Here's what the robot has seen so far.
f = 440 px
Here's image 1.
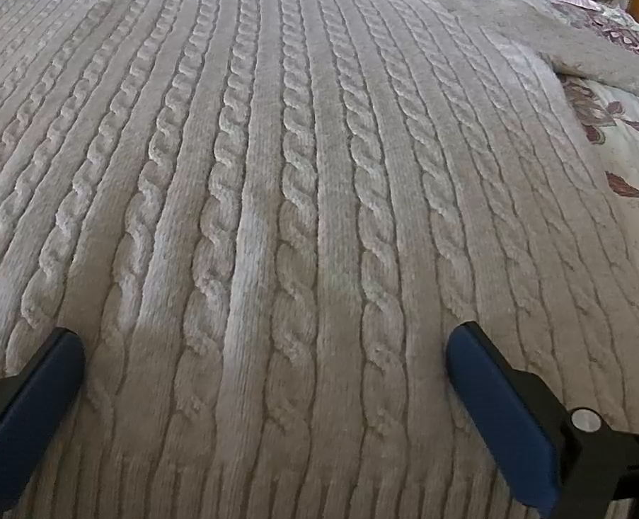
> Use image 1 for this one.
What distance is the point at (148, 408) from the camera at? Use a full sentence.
The image puts the point at (148, 408) at a depth of 0.101m.
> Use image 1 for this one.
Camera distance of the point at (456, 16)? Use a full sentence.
In camera coordinates, the point at (456, 16) has a depth of 0.282m.
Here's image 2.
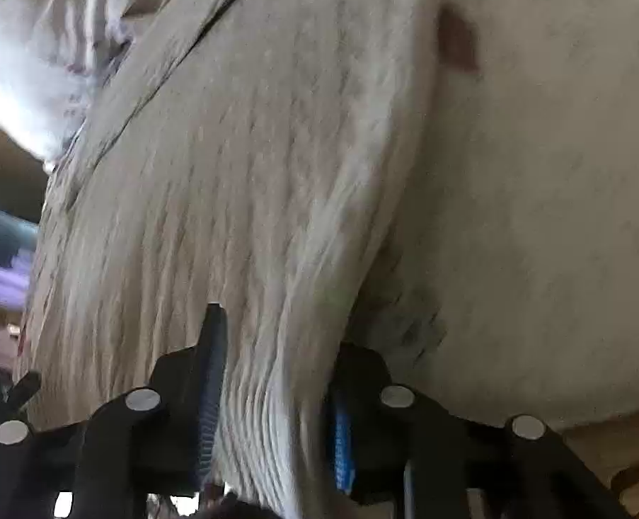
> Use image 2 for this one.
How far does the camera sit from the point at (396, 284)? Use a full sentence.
Measured from the camera, the point at (396, 284) is 0.118m away.
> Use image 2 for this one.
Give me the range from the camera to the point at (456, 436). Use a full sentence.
From the lens, the point at (456, 436) is about 0.073m away.
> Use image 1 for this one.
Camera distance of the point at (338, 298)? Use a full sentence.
The z-distance from the camera to the point at (338, 298) is 0.126m.
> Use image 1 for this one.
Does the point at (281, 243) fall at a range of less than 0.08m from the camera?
no
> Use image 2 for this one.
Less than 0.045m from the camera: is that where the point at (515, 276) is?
no
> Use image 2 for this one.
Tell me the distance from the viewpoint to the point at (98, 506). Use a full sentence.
The depth of the point at (98, 506) is 0.053m.
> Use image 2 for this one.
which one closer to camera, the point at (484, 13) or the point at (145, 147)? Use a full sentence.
The point at (484, 13) and the point at (145, 147) differ in depth, and the closer of them is the point at (484, 13).
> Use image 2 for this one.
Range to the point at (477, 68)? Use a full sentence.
The point at (477, 68) sits 0.115m from the camera.
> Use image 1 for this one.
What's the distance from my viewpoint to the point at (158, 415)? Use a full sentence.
Seen from the camera, the point at (158, 415) lies at a depth of 0.100m.
